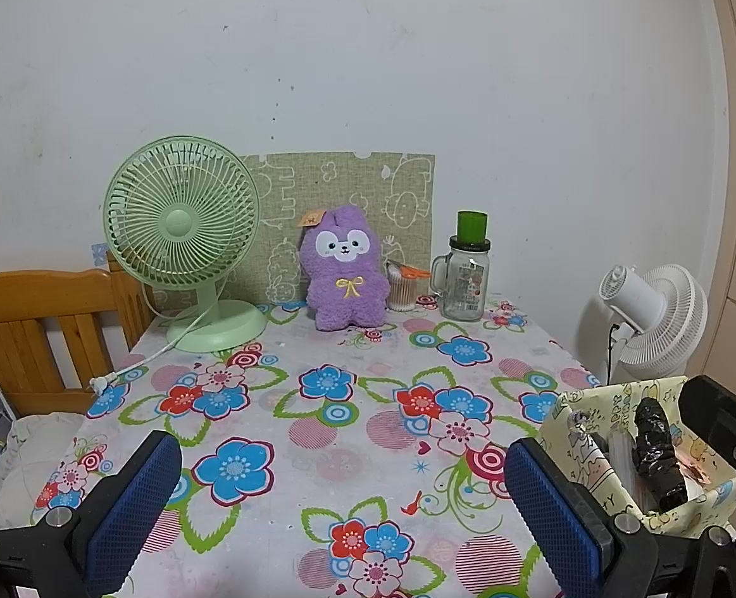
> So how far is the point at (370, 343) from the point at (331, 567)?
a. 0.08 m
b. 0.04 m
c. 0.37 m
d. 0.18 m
c. 0.37 m
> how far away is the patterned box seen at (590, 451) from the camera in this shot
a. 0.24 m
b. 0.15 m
a. 0.24 m
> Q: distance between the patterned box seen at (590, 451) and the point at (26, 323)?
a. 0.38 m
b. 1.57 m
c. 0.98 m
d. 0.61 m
c. 0.98 m
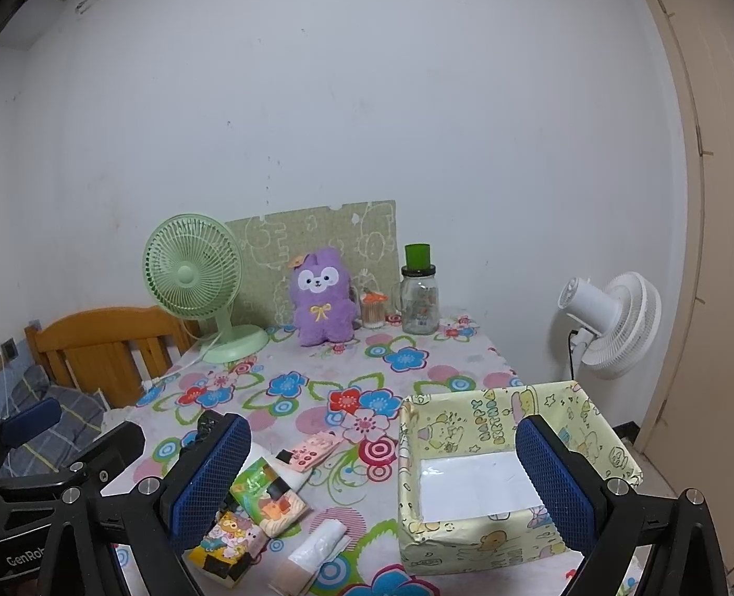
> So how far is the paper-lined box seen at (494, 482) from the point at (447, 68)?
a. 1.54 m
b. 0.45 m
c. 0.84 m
c. 0.84 m
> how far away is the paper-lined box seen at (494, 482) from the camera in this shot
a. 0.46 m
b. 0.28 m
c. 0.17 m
b. 0.28 m
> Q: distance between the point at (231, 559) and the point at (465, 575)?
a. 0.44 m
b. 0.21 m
b. 0.21 m
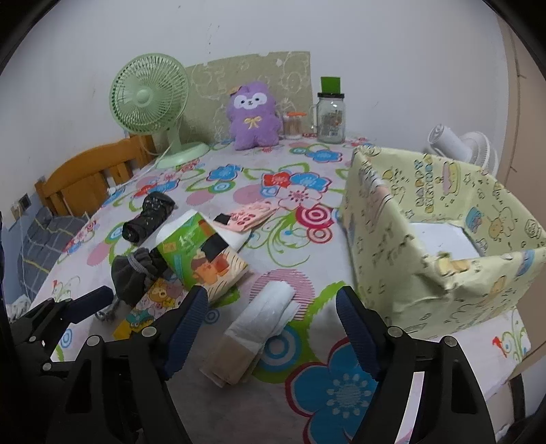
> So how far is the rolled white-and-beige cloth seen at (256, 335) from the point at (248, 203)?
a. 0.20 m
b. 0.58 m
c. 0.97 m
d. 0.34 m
a. 0.20 m
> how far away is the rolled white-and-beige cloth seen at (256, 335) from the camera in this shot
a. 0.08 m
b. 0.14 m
b. 0.14 m
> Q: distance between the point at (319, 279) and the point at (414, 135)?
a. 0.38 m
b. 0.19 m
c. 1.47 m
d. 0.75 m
d. 0.75 m
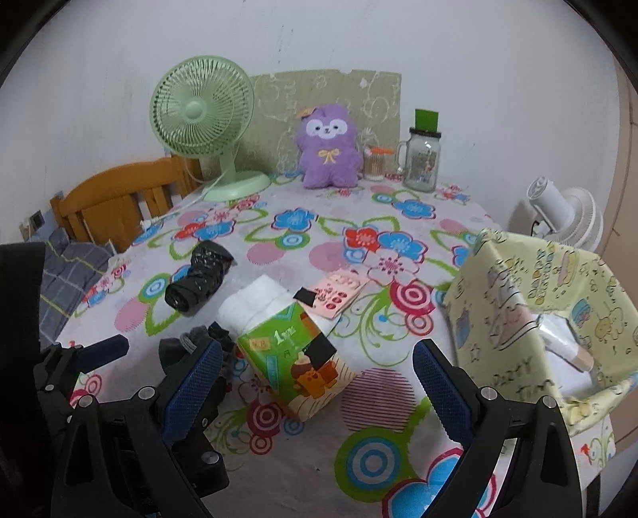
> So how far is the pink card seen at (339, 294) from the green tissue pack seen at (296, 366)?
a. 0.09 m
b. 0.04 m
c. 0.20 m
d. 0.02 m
a. 0.09 m
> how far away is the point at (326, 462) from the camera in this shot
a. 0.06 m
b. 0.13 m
b. 0.13 m
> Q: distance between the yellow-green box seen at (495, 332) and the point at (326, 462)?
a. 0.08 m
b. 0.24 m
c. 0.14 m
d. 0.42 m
c. 0.14 m
